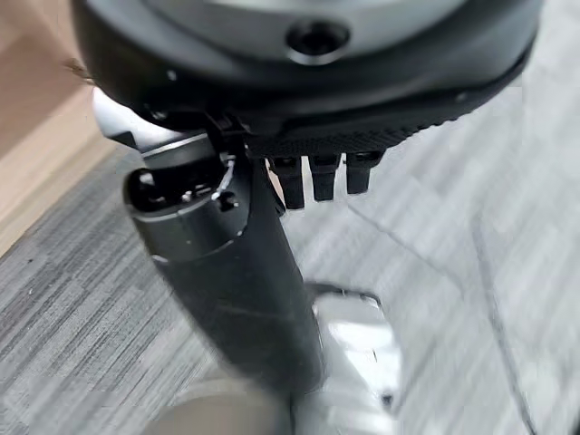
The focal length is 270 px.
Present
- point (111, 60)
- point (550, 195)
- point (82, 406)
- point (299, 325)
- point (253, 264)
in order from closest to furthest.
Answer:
1. point (111, 60)
2. point (253, 264)
3. point (299, 325)
4. point (82, 406)
5. point (550, 195)

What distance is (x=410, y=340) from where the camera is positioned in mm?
566

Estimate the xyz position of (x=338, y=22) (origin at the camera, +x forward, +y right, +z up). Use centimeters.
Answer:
(4.1, 0.7, 3.1)

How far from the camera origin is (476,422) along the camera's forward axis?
0.532m

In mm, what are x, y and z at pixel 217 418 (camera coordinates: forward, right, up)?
(139, -36, -96)

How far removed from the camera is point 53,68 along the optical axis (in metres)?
0.586

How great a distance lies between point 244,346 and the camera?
92mm

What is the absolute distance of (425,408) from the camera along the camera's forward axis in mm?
536

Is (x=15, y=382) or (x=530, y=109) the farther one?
(x=530, y=109)

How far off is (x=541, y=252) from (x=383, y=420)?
632 millimetres

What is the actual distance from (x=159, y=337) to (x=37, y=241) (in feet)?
1.101

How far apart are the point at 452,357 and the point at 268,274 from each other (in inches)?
25.20

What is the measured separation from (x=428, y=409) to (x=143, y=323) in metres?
0.585

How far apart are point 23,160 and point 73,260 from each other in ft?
0.717

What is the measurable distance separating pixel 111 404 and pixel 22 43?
0.795 meters

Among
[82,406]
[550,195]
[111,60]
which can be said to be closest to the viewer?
[111,60]

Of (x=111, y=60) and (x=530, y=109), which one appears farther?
(x=530, y=109)

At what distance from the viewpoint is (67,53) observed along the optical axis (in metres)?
0.438

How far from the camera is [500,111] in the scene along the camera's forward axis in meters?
0.689

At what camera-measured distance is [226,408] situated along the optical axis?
0.144 meters

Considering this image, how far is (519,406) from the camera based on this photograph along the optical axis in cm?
54.1

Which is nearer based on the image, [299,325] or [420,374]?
[299,325]

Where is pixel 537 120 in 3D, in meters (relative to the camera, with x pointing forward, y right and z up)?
(0.685, 0.621, 0.264)
